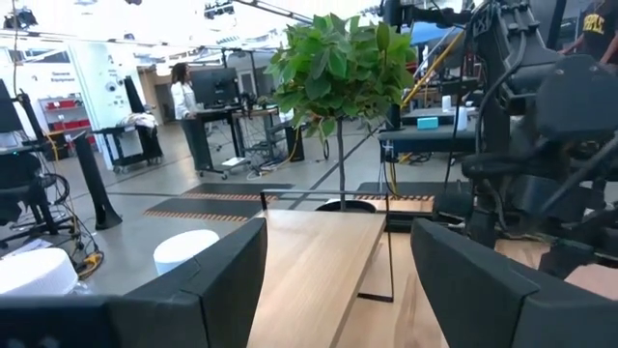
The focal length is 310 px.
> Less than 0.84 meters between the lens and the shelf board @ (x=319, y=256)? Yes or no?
Yes
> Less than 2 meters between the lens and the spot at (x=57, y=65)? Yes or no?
No
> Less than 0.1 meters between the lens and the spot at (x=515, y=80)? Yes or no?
No
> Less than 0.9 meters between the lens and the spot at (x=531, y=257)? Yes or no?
Yes
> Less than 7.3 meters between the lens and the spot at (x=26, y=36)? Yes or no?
Yes
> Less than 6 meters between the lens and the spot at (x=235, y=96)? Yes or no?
Yes
